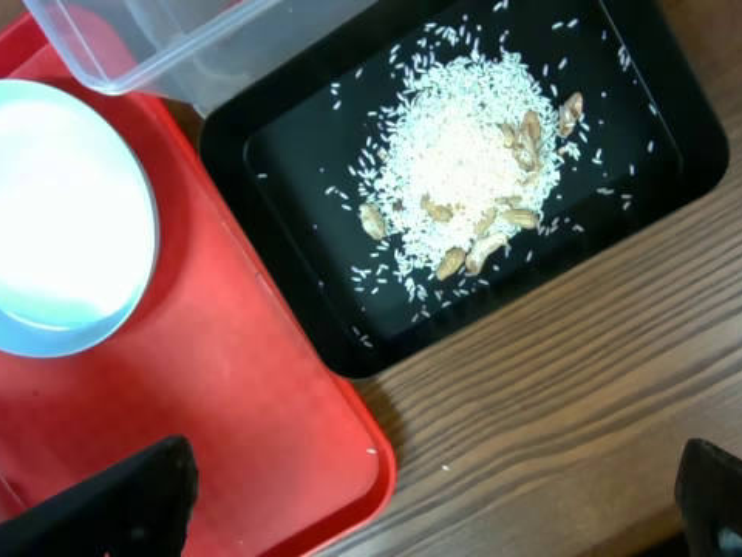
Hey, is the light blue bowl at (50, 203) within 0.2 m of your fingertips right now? nope
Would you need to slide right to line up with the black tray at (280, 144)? nope
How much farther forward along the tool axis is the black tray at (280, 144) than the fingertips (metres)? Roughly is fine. about 0.27 m
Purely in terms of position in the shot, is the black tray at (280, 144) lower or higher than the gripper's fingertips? higher
